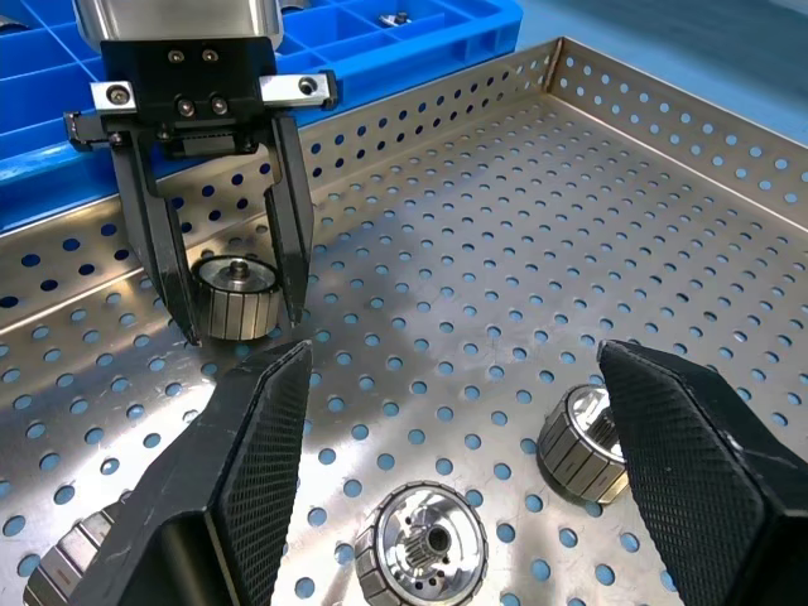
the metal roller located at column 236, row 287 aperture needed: 3.1 centimetres
